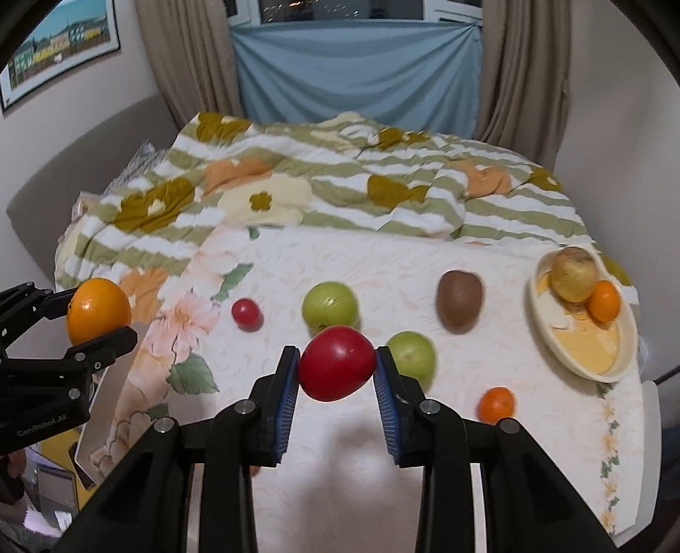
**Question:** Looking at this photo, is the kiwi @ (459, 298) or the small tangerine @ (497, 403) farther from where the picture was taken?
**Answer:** When the kiwi @ (459, 298) and the small tangerine @ (497, 403) are compared by camera distance, the farther is the kiwi.

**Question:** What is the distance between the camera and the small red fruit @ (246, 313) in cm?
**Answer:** Along the camera's viewing axis, the small red fruit @ (246, 313) is 26.7 centimeters out.

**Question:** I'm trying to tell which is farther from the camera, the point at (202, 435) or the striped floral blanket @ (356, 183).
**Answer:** Of the point at (202, 435) and the striped floral blanket @ (356, 183), the one farther from the camera is the striped floral blanket @ (356, 183).

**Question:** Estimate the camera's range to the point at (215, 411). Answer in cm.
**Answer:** The point at (215, 411) lies at roughly 21.7 centimeters from the camera.

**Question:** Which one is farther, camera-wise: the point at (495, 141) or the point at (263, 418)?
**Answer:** Measured from the camera, the farther of the point at (495, 141) and the point at (263, 418) is the point at (495, 141).

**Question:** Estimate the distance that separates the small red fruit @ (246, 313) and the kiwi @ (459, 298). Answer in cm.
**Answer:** The vector from the small red fruit @ (246, 313) to the kiwi @ (459, 298) has a length of 21.4 centimeters.

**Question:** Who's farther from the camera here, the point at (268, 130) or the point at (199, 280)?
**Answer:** Of the point at (268, 130) and the point at (199, 280), the one sitting further away is the point at (268, 130).

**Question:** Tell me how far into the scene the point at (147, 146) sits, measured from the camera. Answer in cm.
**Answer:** Seen from the camera, the point at (147, 146) lies at a depth of 103.3 centimeters.

